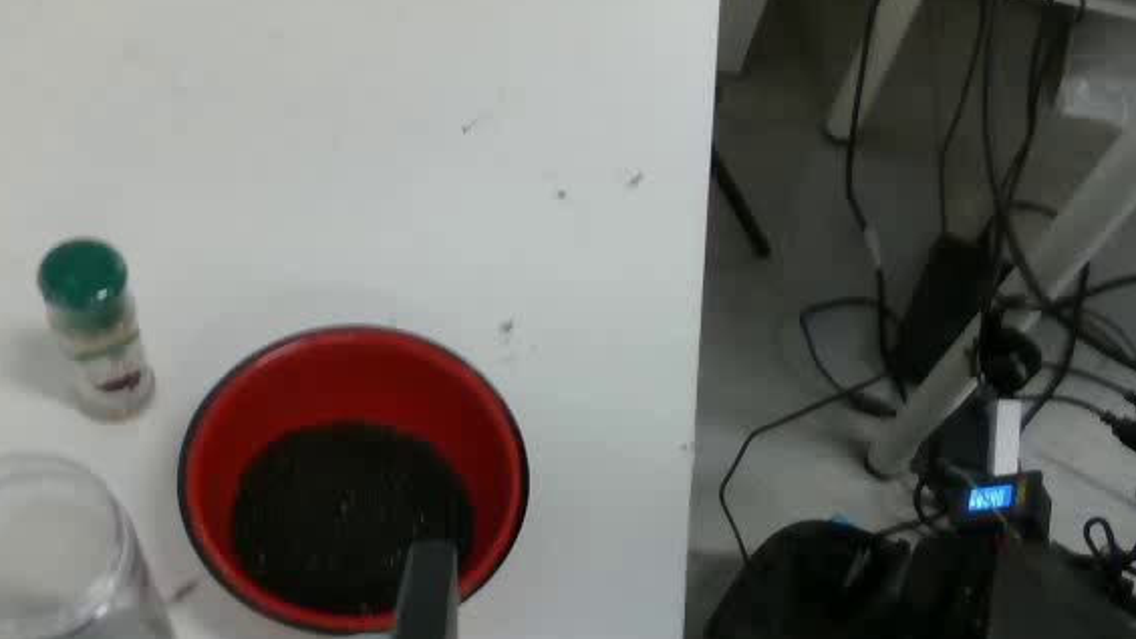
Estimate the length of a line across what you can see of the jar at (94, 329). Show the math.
True size ≈ 3.4 cm
Opposite edges: (58, 338), (136, 319)
Size in pixels = √((136 - 58)² + (338 - 319)²) = 80 px
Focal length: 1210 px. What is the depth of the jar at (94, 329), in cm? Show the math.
Distance from the camera = focal length × true size / size in pixels = 1210 × 3.4 / 80 = 51.4 cm
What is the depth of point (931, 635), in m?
0.86
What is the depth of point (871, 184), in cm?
143.1
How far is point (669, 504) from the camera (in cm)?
61.9
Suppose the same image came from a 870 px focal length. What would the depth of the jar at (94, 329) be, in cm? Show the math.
Distance from the camera = focal length × true size / size in pixels = 870 × 3.4 / 80 = 37.0 cm
